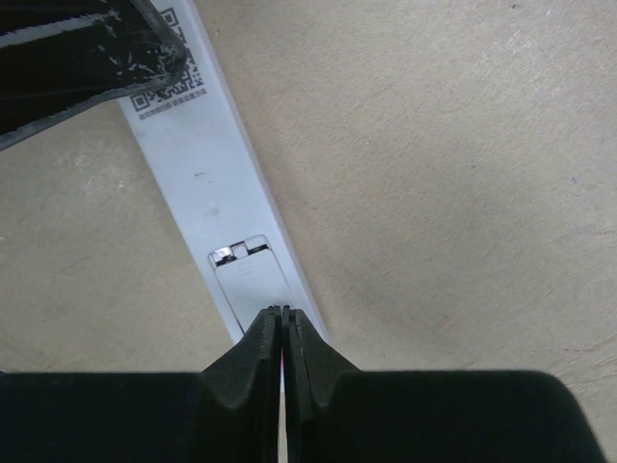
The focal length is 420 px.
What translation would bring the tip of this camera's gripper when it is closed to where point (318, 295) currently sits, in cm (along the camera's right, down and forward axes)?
(1.3, 0.0, 3.7)

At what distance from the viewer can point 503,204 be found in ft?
0.578

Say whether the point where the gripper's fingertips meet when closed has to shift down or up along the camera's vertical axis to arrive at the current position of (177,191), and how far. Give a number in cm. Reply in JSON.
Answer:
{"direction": "up", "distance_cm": 4.3}

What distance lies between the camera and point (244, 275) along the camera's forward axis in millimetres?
156

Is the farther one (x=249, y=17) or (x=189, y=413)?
(x=249, y=17)

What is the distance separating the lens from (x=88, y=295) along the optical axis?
0.181 metres

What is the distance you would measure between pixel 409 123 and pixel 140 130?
0.100 metres

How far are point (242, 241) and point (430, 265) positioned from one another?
8.3cm

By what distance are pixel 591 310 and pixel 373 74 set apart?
0.469ft

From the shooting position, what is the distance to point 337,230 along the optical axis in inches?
6.95

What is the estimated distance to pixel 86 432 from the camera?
0.030 metres

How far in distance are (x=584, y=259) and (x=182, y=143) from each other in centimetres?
17.3

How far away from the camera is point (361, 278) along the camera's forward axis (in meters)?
0.183

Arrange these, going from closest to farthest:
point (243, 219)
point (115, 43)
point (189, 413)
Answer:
1. point (189, 413)
2. point (115, 43)
3. point (243, 219)

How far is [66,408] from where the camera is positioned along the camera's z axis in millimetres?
31

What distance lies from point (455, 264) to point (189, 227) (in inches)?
4.43

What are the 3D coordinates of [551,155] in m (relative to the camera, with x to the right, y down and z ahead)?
(0.097, -0.030, 0.171)

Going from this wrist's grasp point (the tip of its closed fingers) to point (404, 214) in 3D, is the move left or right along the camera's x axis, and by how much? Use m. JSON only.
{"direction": "right", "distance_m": 0.049}

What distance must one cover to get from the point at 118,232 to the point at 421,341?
14.3 centimetres

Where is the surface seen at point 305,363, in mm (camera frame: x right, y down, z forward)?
(-1, 28, 90)

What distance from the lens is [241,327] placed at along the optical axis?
16.1cm

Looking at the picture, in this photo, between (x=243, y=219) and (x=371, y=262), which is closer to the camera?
(x=243, y=219)

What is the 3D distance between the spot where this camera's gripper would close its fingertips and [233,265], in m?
0.025

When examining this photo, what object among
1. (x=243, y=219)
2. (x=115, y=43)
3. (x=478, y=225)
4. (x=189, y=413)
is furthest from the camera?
(x=478, y=225)

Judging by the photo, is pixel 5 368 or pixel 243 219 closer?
pixel 243 219

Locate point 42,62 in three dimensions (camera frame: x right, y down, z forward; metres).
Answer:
(-0.061, -0.039, 0.093)

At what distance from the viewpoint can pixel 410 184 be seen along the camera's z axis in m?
0.172
